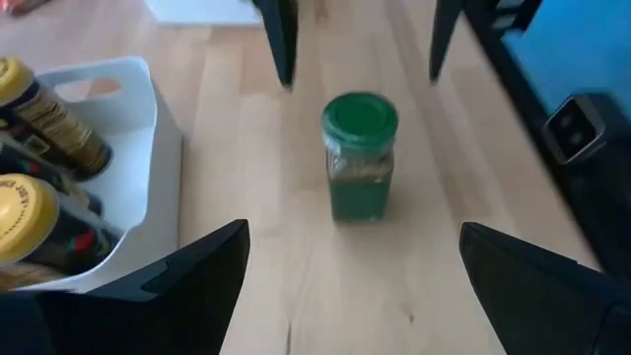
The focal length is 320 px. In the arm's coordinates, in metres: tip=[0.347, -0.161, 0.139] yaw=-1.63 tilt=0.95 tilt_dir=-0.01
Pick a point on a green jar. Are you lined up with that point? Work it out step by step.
Green jar: at (360, 119)
Spot straight below the gripper: (347, 320)
Offset right in the image ≈ 0.011 m
Offset up in the image ≈ 0.087 m
Image right, in the arm's axes = (cos(yaw), sin(yaw)) = (cos(-1.63), sin(-1.63)) = (-0.059, -0.998)
Image up, in the arm's axes = (-sin(yaw), cos(yaw)) = (0.998, -0.059)
Move = offset right × image right + offset up × image up = 0.011 × (-0.059, -0.998) + 0.087 × (0.998, -0.059) = (0.086, -0.016) m
Goal = tip + move = (0.347, -0.161) + (0.086, -0.016) = (0.433, -0.177) m
Distance to move = √(0.086² + (-0.016)²) = 0.087 m
Lined up (within 0.02 m)? 0.087 ≥ 0.02, so no
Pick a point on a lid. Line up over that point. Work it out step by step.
Lid: at (27, 200)
Spot straight below the gripper: (347, 320)
Offset right in the image ≈ -0.166 m
Offset up in the image ≈ 0.038 m
Image right, in the arm's axes = (cos(yaw), sin(yaw)) = (cos(-1.63), sin(-1.63)) = (-0.059, -0.998)
Image up, in the arm's axes = (-sin(yaw), cos(yaw)) = (0.998, -0.059)
Move = offset right × image right + offset up × image up = -0.166 × (-0.059, -0.998) + 0.038 × (0.998, -0.059) = (0.048, 0.163) m
Goal = tip + move = (0.347, -0.161) + (0.048, 0.163) = (0.395, 0.002) m
Distance to move = √(0.048² + 0.163²) = 0.170 m
Lined up before moving (within 0.02 m)? 0.170 ≥ 0.02, so no
